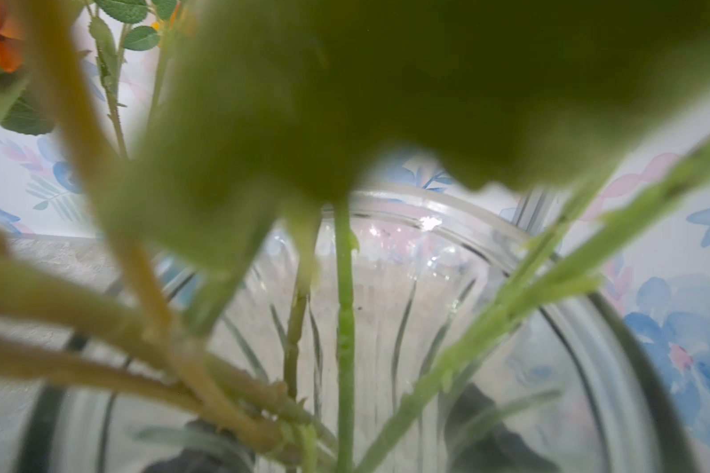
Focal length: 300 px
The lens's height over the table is 38.0 cm.
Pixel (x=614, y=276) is 12.4 cm above the table.
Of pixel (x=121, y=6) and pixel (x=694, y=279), pixel (x=121, y=6) is higher.
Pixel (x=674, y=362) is 10.9 cm above the table.
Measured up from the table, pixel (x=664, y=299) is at 14.8 cm.
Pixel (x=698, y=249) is 20.6 cm above the table.
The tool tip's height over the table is 28.5 cm.
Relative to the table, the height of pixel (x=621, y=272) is 13.3 cm.
